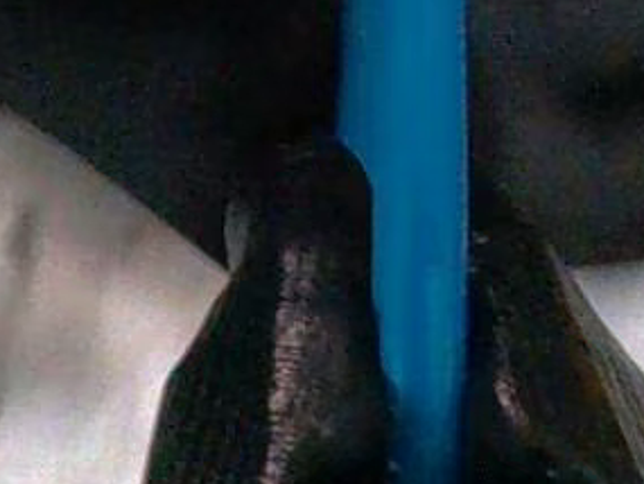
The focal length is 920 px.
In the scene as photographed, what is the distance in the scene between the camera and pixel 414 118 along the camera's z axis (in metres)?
0.072

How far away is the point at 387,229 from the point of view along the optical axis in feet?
0.224

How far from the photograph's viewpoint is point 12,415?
1.017 metres

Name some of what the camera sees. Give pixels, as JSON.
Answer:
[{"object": "blue hanger bar", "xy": [405, 39]}]

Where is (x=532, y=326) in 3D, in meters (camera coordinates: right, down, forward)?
(0.015, 0.006, 0.067)

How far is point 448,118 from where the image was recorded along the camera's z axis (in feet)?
0.237

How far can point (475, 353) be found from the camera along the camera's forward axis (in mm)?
66

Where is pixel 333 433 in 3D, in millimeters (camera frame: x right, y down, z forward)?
(1, 12, 59)

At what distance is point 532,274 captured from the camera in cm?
7.2

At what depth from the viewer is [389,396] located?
64 mm

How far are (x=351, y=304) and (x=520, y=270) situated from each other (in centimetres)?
1.5

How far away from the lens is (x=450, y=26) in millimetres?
78
